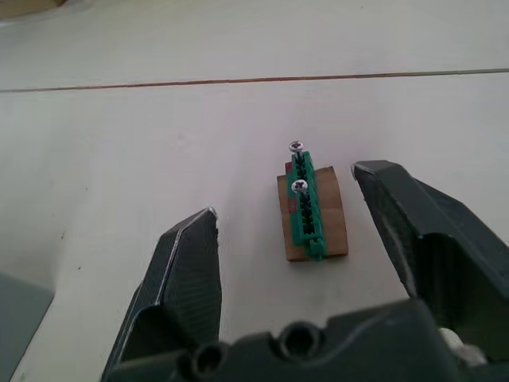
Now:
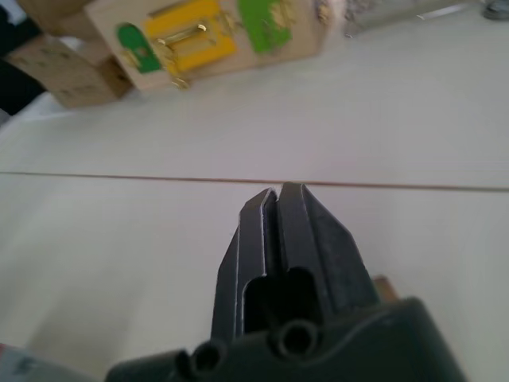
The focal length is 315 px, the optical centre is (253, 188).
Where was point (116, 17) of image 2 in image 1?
out of view
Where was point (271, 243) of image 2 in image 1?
on the gripper
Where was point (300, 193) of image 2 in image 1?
on the gripper
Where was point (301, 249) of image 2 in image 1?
on the gripper
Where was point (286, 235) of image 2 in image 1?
on the gripper
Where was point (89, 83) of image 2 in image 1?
out of view
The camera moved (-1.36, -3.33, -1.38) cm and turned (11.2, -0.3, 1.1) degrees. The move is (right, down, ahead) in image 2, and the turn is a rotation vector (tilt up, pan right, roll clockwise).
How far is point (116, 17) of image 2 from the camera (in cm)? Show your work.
Match in image 1: out of view, so can't triangulate
Estimated depth ~ 38.2 cm
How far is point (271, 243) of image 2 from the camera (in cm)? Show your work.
Match in image 1: it moves with the camera, so can't triangulate
Estimated depth ~ 7.1 cm
